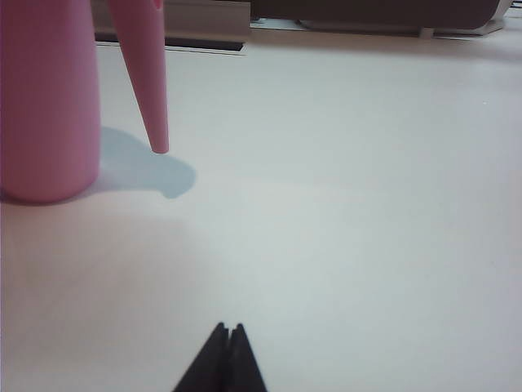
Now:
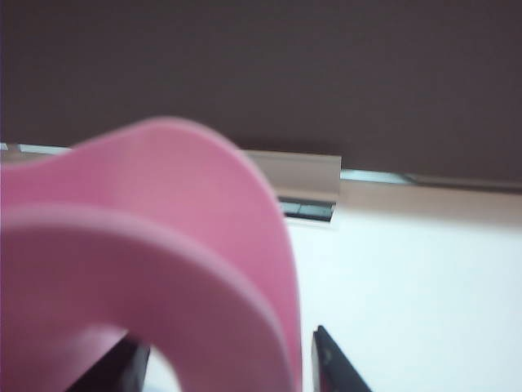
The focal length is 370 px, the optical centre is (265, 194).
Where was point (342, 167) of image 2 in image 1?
[252, 14]
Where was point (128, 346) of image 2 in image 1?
on the gripper
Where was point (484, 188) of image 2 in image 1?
[359, 31]
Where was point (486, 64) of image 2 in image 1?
out of view
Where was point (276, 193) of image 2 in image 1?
[198, 36]
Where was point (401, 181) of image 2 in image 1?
[299, 28]
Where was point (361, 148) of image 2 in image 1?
out of view
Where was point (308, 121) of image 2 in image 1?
out of view
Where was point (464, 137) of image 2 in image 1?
out of view
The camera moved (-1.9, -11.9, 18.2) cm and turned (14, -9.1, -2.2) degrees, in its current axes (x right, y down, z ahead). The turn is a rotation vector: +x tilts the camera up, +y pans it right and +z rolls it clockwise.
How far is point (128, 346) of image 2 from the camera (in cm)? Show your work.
In image 1: it moves with the camera, so can't triangulate
Depth ≈ 9.3 cm
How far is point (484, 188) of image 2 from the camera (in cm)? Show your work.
In image 1: (359, 31)
Lens distortion: small
With the camera's turn undone = (359, 31) rotated by (-14, 9.1, 2.2) degrees = (420, 129)
Disparity in x = 420 - 484 = -64 px
Pixels from centre = 420 - 265 = 155 px
Depth = (focal length × move right - pixels from centre × move ahead) / disparity = (370 × (-1.9) - 155 × 18.2) / (-64) = (-703 - 2821) / (-64) = -3524 / (-64) = 55.1 cm
